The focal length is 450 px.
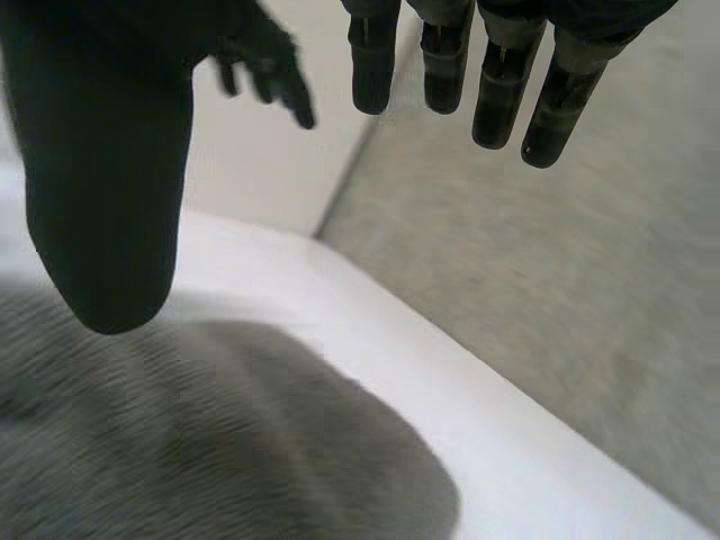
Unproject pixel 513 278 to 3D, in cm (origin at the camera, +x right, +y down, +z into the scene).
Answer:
(23.7, 1.8, 66.8)

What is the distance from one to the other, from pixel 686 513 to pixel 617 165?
0.429 m

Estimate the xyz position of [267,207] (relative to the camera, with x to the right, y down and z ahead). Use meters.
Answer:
(-0.163, -0.108, 0.816)

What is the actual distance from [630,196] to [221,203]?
612mm

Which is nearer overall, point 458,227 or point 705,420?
point 705,420

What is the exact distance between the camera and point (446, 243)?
0.750 metres

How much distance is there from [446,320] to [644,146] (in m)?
0.370

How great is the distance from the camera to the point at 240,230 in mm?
725

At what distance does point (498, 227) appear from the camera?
0.693 metres

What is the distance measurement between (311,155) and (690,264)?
1.989 ft

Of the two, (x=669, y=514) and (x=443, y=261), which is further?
(x=443, y=261)

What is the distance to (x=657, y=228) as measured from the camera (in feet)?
1.826

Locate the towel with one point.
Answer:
[168,450]

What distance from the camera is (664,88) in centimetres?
57.2

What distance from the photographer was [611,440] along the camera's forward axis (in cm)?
55.9

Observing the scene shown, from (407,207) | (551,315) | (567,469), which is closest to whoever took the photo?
(567,469)

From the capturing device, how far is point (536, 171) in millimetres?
667

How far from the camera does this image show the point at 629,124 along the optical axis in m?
0.593
